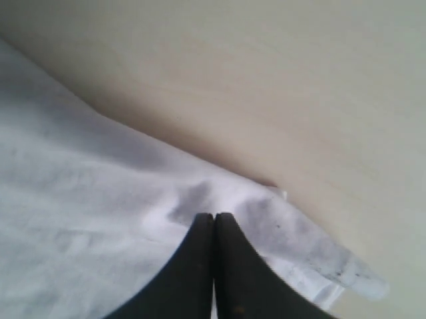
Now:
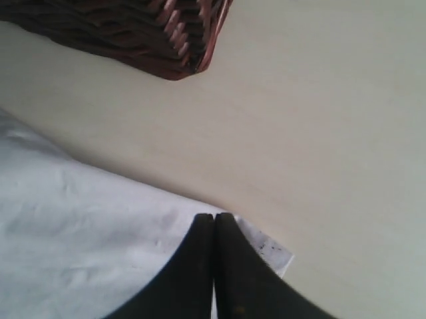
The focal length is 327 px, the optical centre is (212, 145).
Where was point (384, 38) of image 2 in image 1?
out of view
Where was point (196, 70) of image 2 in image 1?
out of view
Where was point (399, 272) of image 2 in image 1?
out of view
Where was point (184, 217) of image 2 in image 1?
[219, 183]
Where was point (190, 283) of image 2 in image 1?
on the gripper
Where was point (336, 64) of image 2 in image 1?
out of view
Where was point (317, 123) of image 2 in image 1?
out of view
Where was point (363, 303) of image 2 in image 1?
out of view
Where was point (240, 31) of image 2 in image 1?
out of view
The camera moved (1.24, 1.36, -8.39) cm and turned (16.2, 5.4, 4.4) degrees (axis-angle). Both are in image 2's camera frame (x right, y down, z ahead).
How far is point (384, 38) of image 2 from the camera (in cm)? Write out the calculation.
Match in image 1: out of view, so can't triangulate
Depth by eye ≈ 24.7 cm
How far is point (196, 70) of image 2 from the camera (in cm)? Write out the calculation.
Match in image 1: out of view, so can't triangulate
Depth by eye ≈ 23.9 cm
